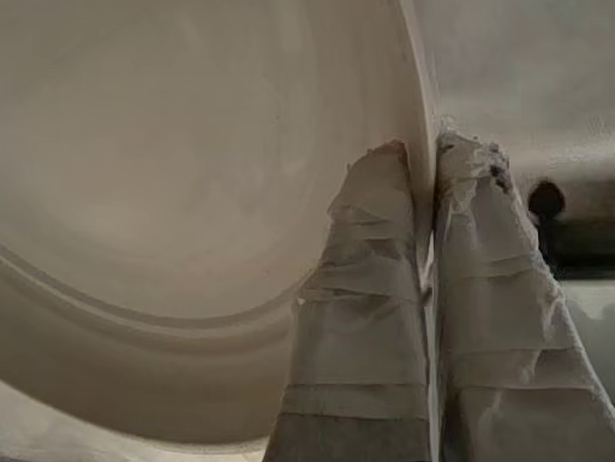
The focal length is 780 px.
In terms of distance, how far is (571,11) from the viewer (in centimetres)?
14.5

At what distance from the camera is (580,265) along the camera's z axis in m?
0.449

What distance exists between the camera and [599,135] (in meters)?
0.161

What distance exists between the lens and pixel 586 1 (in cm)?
14.2
